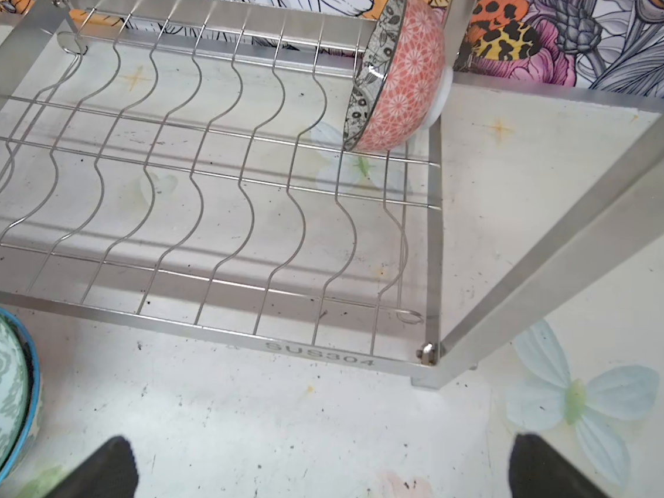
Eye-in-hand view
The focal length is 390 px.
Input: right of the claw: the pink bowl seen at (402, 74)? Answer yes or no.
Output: yes
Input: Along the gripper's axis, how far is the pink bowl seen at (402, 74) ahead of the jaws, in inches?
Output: about 8.2 in
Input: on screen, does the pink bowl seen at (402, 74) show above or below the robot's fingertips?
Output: above
